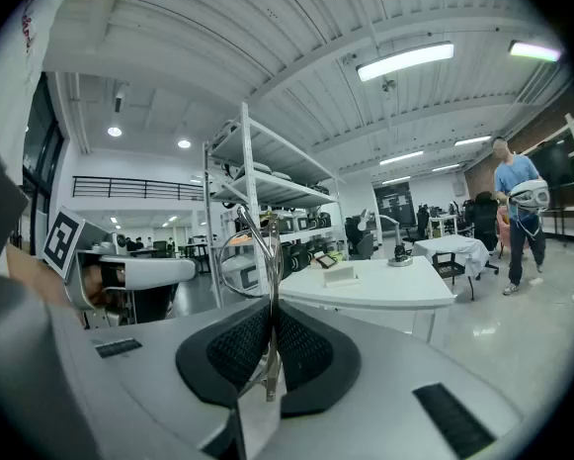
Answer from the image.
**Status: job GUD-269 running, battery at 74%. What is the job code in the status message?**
GUD-269

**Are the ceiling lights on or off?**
On

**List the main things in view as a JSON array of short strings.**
["gripper jaws", "metal shelving unit", "white table", "desk lamp", "person in a blue shirt", "office chairs", "ceiling lights", "railing", "black and white tag"]

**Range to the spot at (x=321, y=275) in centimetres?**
87.7 cm

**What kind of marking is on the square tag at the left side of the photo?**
A black and white square code pattern

